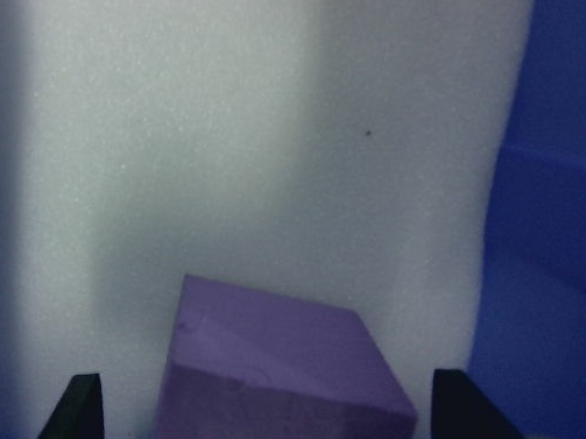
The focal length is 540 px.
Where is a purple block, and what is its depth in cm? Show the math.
Position in the image: (282, 376)
Edge pixels: (164, 371), (415, 421)
Size in pixels = sqrt((415 - 164)^2 + (421 - 371)^2) = 256 px
Physical size ≈ 5.9 cm
Depth = focal length * physical size / size in pixels = 540 * 5.9 / 256 = 12.4 cm
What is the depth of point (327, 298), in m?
0.181
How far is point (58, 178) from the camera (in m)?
0.173
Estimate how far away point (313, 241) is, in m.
0.177
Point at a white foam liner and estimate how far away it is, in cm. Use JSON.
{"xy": [230, 120], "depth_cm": 17.0}
